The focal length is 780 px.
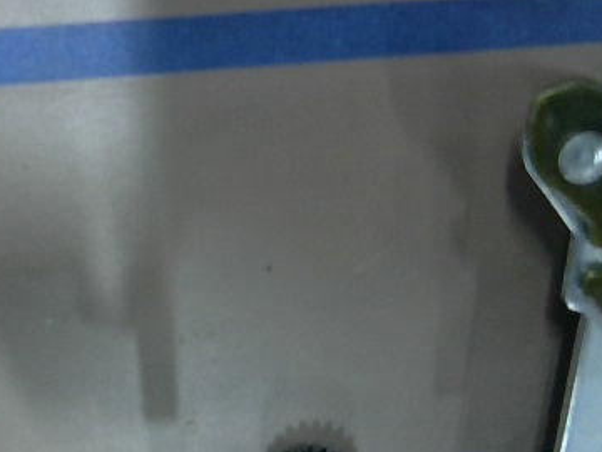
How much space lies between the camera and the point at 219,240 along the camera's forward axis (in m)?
0.16

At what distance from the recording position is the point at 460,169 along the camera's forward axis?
0.16 metres

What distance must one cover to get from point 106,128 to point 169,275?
33 millimetres

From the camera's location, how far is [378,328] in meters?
0.17

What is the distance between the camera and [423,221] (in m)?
0.16

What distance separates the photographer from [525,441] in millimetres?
182

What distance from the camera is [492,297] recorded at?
16.7 cm

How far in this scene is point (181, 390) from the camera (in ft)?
0.55

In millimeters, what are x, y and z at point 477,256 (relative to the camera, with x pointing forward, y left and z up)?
(163, -36, -6)

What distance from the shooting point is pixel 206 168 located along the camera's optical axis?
0.15 meters

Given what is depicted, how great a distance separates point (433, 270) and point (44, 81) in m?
0.09

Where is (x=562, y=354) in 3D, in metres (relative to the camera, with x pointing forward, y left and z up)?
(0.174, -0.057, -0.028)

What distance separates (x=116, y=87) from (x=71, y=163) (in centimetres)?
1.7

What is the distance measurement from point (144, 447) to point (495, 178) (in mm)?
95

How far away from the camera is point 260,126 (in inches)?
5.84

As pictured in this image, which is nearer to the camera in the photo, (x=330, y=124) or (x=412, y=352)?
(x=330, y=124)

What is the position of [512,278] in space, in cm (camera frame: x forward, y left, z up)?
(16.6, -4.4, -1.1)

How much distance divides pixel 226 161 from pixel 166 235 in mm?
19

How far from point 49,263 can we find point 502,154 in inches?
3.65

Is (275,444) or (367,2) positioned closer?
(367,2)
